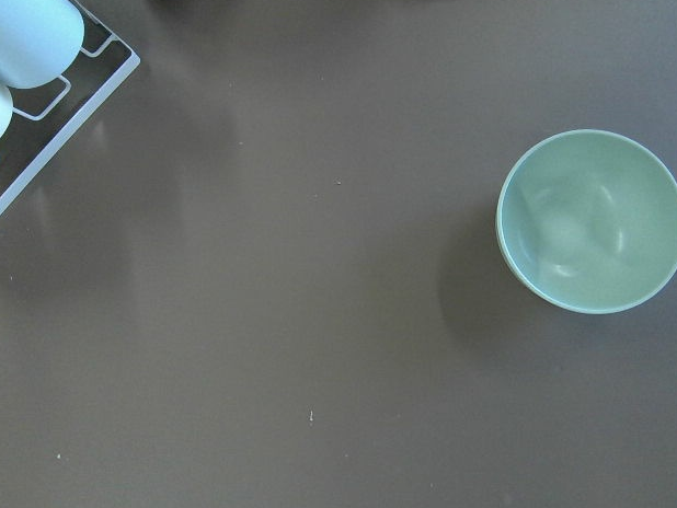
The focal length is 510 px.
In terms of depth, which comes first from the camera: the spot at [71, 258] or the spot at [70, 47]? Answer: the spot at [70, 47]
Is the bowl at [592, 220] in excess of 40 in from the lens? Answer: no
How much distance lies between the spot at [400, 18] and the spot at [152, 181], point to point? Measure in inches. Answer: about 10.1 in
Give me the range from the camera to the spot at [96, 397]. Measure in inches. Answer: about 16.6 in
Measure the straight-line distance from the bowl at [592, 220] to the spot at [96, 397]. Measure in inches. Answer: about 17.0 in
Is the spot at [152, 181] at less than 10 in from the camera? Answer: no
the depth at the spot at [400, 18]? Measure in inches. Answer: about 17.6 in
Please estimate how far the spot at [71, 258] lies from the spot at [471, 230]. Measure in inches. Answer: about 13.3 in
